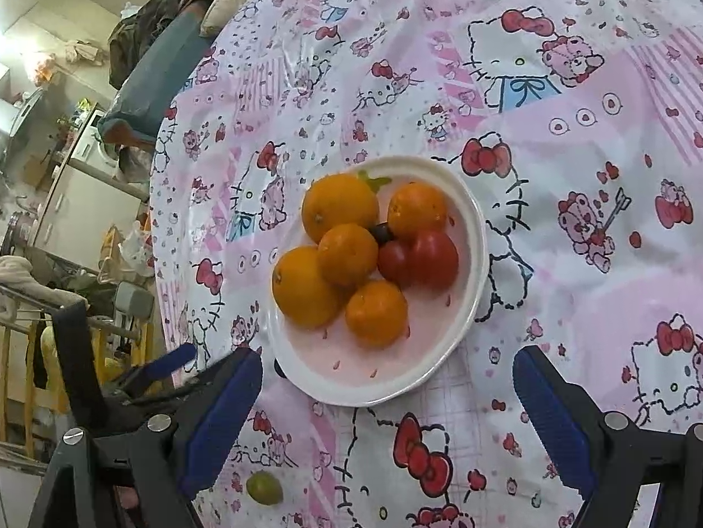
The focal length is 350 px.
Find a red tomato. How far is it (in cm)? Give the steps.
Location: (433, 254)
Opposite edges: (434, 230), (434, 289)
Apparent size = 289 − 230 = 59 px
Physical size ≈ 3.9 cm
Depth = focal length × physical size ÷ apparent size = 350 × 3.9 ÷ 59 = 23.1 cm
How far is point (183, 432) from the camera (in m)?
0.065
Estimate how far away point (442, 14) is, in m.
0.324
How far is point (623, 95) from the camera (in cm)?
18.0
